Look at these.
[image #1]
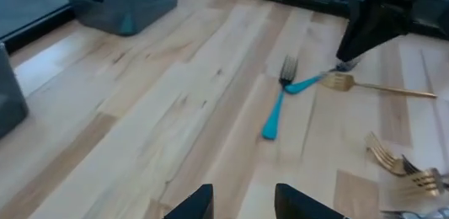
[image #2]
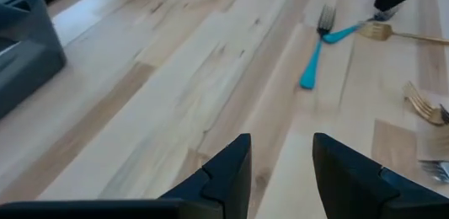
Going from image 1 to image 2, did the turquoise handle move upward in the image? yes
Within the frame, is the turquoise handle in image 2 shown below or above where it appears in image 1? above
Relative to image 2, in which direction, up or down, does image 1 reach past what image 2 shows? up
